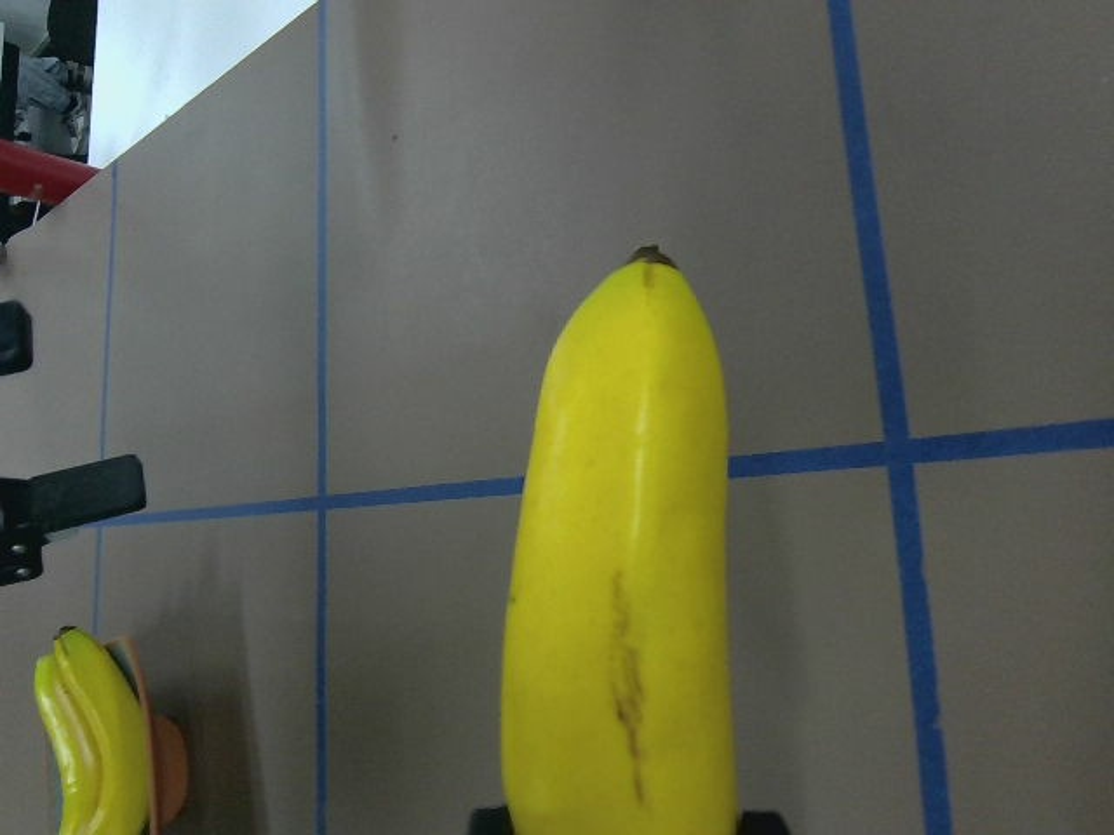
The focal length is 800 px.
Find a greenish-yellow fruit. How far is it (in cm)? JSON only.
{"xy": [617, 677], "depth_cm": 13.8}
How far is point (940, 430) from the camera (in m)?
0.312
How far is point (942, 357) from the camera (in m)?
0.313
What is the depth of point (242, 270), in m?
0.678
